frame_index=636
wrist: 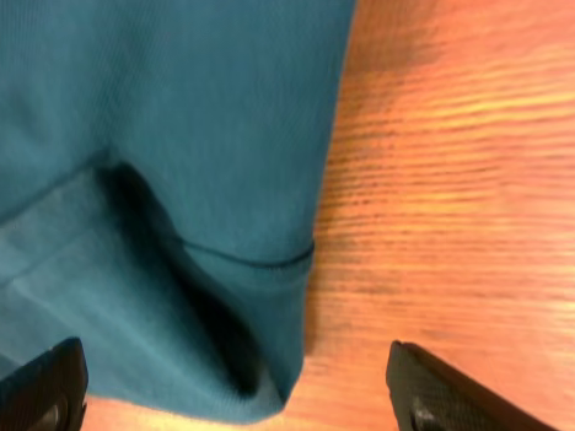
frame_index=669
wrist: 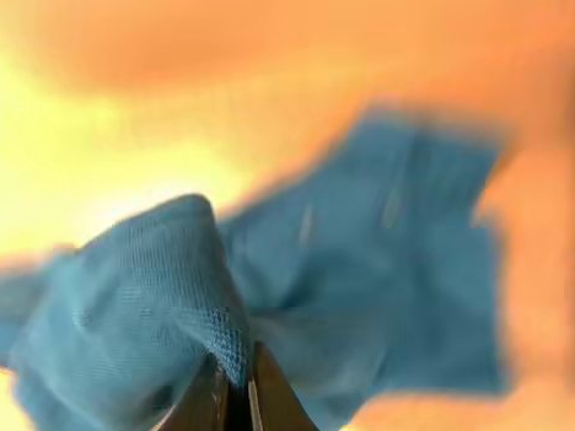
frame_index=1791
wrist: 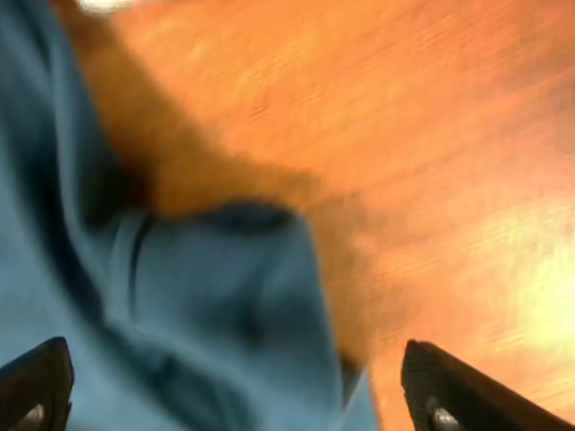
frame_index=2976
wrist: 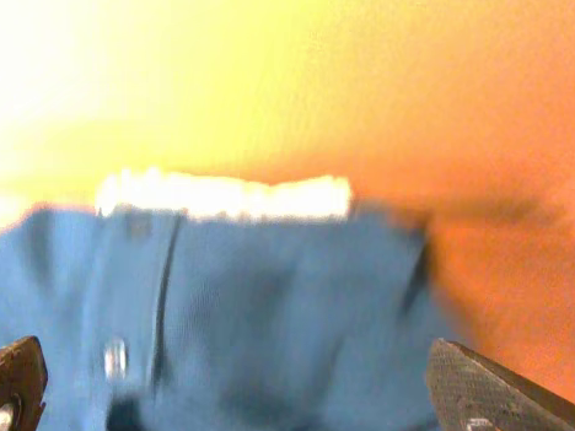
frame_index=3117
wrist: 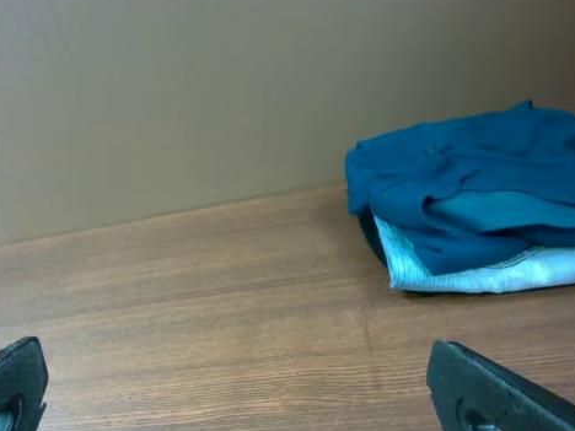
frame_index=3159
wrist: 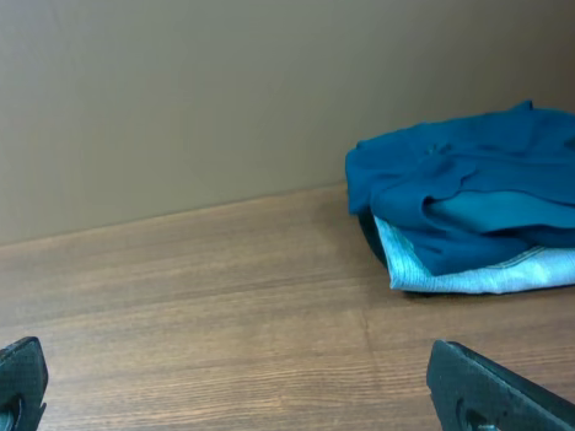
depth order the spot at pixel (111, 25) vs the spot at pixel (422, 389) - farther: The spot at pixel (111, 25).
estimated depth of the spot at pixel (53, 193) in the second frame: 504 millimetres.
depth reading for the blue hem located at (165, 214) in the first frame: 136 millimetres.
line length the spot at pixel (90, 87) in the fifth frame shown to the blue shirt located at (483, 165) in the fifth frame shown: 492 millimetres.
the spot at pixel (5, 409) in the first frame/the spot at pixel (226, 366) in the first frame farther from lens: The spot at pixel (226, 366) in the first frame.
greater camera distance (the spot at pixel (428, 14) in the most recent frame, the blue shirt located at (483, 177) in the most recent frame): The spot at pixel (428, 14) in the most recent frame.
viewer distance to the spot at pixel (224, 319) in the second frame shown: 92 millimetres.
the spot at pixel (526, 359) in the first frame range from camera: 135 millimetres.
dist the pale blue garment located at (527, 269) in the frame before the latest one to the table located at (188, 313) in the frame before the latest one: 315 millimetres.
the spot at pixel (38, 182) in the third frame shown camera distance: 158 millimetres.
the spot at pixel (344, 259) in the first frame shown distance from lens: 136 millimetres.
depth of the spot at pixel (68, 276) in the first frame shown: 148 millimetres.
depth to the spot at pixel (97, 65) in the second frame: 426 millimetres.
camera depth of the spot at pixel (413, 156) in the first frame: 120 millimetres.
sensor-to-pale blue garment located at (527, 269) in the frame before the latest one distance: 359 millimetres.
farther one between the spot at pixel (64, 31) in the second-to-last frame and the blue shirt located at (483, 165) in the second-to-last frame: The spot at pixel (64, 31) in the second-to-last frame.
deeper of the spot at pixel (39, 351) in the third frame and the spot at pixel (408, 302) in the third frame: The spot at pixel (408, 302) in the third frame.
